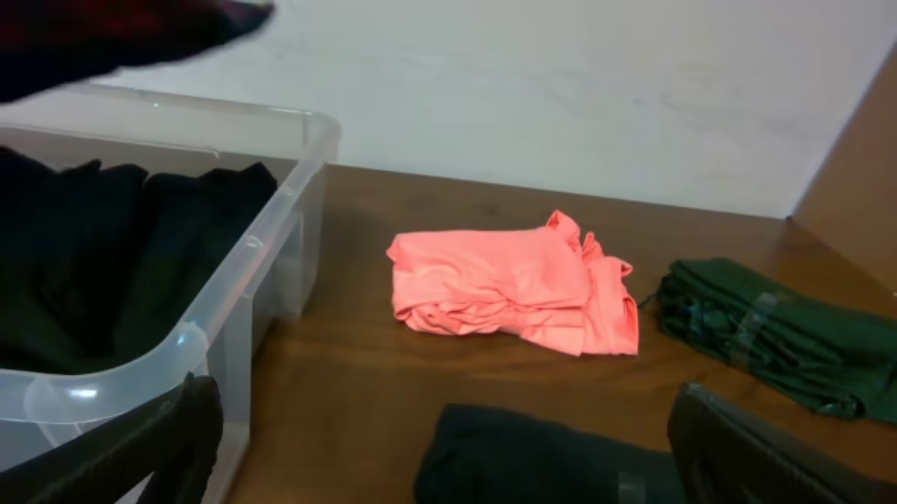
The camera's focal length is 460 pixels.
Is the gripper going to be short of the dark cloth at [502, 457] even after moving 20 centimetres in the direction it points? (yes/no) no
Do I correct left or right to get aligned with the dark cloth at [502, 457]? right
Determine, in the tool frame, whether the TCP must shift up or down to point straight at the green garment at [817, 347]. down
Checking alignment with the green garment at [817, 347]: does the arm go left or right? right
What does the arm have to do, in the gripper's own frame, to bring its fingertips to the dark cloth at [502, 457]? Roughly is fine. 3 centimetres to the right, 13 centimetres down, 11 centimetres forward
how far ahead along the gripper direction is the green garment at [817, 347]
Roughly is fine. around 20 centimetres
